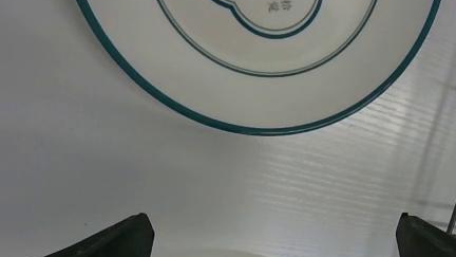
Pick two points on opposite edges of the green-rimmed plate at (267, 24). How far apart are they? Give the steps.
Actual span ≈ 18.3 cm
Edges: (90, 25), (430, 25)
Span in the image = 430 − 90 = 340 px
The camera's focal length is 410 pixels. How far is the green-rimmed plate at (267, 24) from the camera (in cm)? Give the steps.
Distance from the camera = focal length × actual span / span in the image = 410 × 18.3 / 340 = 22.1 cm
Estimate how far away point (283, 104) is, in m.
0.235
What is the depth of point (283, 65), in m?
0.238
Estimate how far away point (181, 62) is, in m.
0.221
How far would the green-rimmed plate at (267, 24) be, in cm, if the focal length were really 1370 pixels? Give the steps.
Distance from the camera = focal length × actual span / span in the image = 1370 × 18.3 / 340 = 73.7 cm
